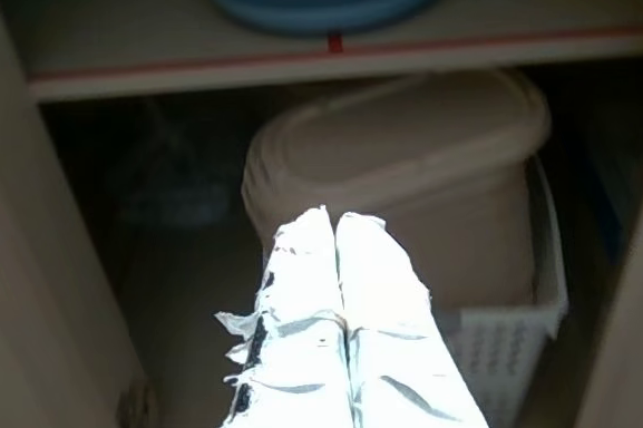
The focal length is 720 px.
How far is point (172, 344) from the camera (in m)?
0.88
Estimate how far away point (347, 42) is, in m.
0.50
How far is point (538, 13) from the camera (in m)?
0.49
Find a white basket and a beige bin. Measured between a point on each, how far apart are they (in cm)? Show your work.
White basket: at (497, 337), depth ~ 61.2 cm
Beige bin: at (408, 149), depth ~ 55.8 cm
Gap in the image plane ~ 17.2 cm
Depth gap = 61.2 - 55.8 = 5.4 cm
Straight-line distance = sqrt(gap in the image plane**2 + depth gap**2) = sqrt(17.2**2 + 5.4**2) = 18.0 cm
